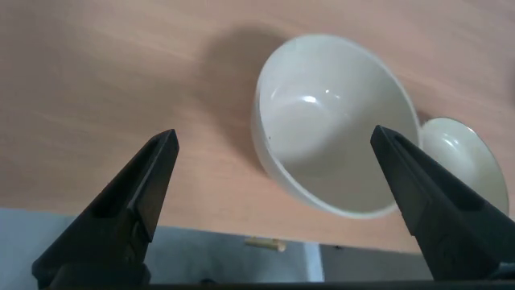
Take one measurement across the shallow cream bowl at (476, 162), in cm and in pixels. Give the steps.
Physical span: about 11.9 cm
Endpoints: (425, 122), (506, 186)
Apparent span = sqrt((506 - 425)^2 + (186 - 122)^2) = 103 px
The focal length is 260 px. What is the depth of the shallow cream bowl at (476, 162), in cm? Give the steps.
Depth = focal length * physical span / apparent span = 260 * 11.9 / 103 = 30.0 cm
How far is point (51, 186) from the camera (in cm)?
15.6
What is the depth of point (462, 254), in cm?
7.0
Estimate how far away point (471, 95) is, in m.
0.376
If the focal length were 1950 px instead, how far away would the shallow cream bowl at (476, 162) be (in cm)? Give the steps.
Depth = focal length * physical span / apparent span = 1950 * 11.9 / 103 = 225.3 cm
